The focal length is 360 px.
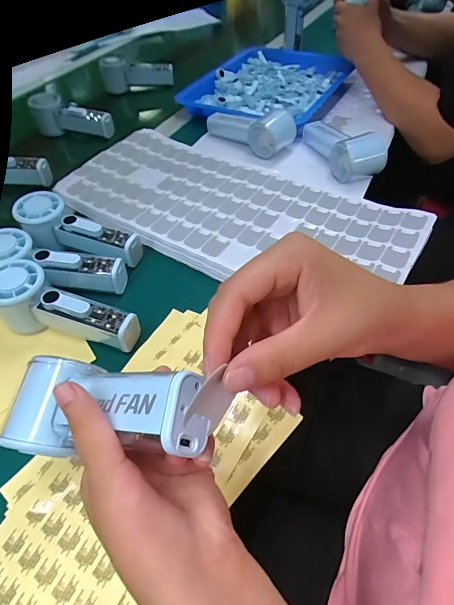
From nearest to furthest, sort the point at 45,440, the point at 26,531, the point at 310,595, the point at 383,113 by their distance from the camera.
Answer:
the point at 45,440
the point at 26,531
the point at 310,595
the point at 383,113

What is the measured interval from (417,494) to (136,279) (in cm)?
34.8

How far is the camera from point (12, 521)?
0.264 m

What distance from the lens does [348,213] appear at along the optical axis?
0.445 metres

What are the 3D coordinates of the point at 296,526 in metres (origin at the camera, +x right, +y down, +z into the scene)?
(0.072, 0.232, 0.368)

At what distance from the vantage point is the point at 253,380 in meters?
0.163

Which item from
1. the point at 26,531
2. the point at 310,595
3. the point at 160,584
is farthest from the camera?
the point at 310,595

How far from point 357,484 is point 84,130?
723mm

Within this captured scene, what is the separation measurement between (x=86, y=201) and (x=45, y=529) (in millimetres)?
389

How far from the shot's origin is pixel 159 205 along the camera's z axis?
18.66 inches

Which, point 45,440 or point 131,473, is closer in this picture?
point 131,473

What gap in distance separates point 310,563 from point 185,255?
13.73 inches

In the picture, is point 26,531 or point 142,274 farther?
point 142,274

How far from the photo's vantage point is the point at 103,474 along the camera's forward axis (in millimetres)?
166

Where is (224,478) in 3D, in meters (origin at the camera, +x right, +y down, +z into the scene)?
(-0.002, 0.136, 0.274)

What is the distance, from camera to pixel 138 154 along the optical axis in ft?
1.866

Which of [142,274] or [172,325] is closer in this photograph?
[172,325]

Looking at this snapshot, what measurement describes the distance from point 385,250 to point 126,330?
0.285 metres

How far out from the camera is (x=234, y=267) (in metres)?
0.393

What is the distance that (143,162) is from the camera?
55.9 centimetres

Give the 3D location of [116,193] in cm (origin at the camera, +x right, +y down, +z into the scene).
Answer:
(-15.7, -15.5, 50.5)

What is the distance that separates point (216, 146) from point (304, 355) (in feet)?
1.751

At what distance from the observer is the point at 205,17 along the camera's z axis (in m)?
1.374
